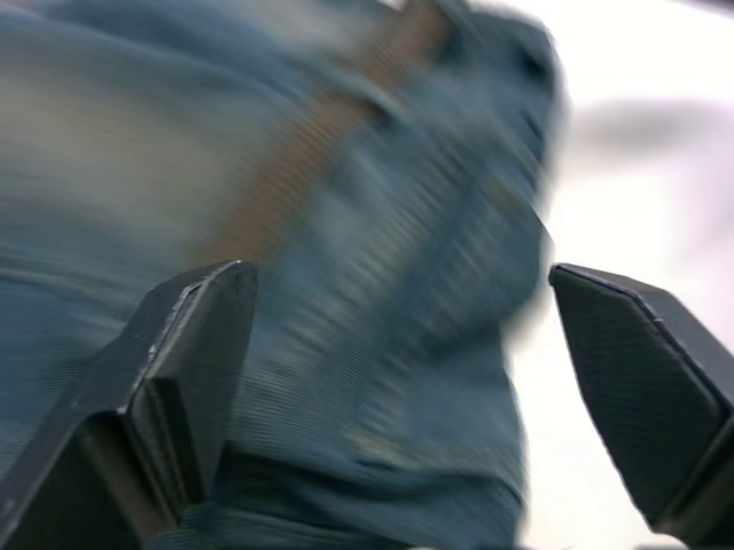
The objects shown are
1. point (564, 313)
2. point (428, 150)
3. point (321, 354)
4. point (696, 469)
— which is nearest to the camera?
point (696, 469)

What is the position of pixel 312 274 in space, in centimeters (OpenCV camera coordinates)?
(-1.8, 0.0, 15.1)

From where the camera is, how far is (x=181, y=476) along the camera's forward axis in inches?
2.66

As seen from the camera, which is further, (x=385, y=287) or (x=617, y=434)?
(x=385, y=287)

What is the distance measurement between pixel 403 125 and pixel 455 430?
12.8cm

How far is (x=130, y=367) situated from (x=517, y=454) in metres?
0.112

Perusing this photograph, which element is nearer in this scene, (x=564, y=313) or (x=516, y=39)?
(x=564, y=313)

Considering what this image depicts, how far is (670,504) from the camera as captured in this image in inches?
2.58

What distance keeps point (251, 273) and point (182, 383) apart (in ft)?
0.130

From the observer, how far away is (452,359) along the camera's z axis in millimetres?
152

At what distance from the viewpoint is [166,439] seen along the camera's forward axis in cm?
6.3

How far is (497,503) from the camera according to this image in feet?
0.398

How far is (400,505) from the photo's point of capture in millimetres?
116

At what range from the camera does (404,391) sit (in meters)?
0.141

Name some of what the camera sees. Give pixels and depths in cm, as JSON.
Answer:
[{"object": "denim", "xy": [379, 345], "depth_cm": 14.7}]

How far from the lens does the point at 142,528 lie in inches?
2.46

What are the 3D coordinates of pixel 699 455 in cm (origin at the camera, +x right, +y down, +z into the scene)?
(4.5, 2.5, 6.0)

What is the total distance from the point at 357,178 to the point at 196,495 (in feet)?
0.421
